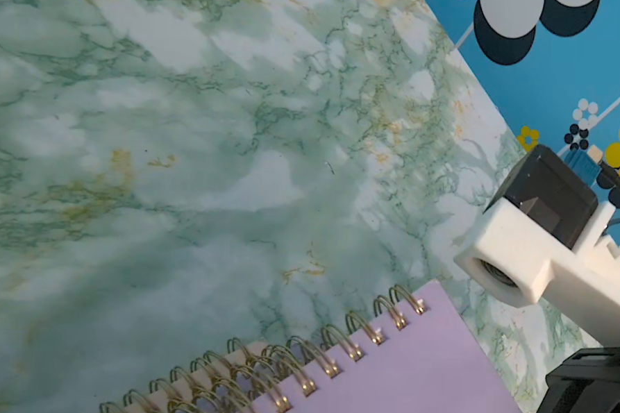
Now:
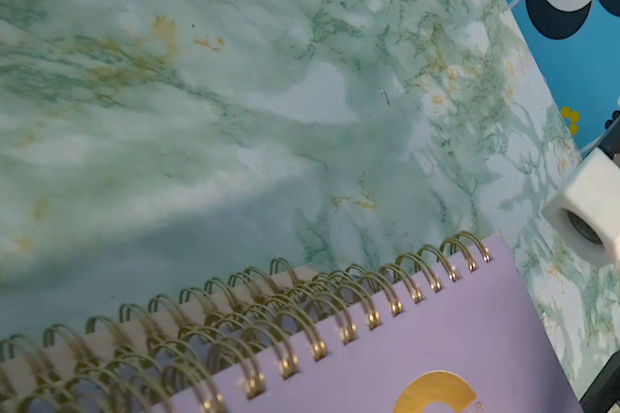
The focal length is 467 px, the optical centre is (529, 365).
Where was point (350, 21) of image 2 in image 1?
[291, 106]
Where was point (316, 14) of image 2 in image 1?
[257, 108]
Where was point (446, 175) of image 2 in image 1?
[395, 226]
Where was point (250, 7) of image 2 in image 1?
[196, 120]
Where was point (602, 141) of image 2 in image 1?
moved
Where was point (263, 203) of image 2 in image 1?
[219, 291]
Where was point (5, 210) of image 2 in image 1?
[4, 343]
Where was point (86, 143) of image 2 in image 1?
[63, 274]
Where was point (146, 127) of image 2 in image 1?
[112, 249]
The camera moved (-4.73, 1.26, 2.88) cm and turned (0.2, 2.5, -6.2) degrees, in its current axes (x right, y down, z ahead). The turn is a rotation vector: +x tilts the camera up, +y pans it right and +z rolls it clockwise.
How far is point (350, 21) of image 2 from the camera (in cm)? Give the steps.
Same point in image 1: (291, 106)
Lens distortion: small, but non-square pixels can throw off triangulation
Estimated depth ~ 27.0 cm
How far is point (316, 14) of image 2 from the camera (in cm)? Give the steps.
Same point in image 1: (257, 108)
Lens distortion: small, but non-square pixels can throw off triangulation
Estimated depth ~ 24.8 cm
